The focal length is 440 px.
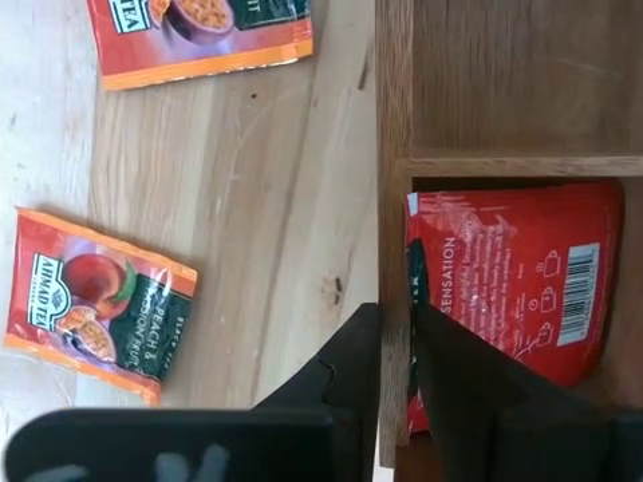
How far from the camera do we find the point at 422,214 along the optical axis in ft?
0.337

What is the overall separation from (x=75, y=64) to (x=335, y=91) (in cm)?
9.4

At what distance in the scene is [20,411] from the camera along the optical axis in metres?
0.207

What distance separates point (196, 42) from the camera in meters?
0.146

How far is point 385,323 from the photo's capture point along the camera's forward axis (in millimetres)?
98

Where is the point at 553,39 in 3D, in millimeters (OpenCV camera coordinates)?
(67, -58, 120)

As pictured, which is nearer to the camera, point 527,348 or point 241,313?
point 527,348

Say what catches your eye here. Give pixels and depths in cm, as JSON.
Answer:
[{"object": "red-orange tea sachet", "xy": [527, 295], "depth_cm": 11.2}]

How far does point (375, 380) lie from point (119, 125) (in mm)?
136

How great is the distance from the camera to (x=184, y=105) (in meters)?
0.156

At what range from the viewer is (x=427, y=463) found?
0.340 feet

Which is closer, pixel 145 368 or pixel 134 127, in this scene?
pixel 134 127

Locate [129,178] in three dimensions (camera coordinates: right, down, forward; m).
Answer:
(-0.071, -0.023, 0.167)

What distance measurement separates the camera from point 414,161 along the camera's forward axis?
3.59 inches

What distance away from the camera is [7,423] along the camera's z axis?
21.0 cm

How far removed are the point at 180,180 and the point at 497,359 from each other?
129mm

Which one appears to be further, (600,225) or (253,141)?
(253,141)
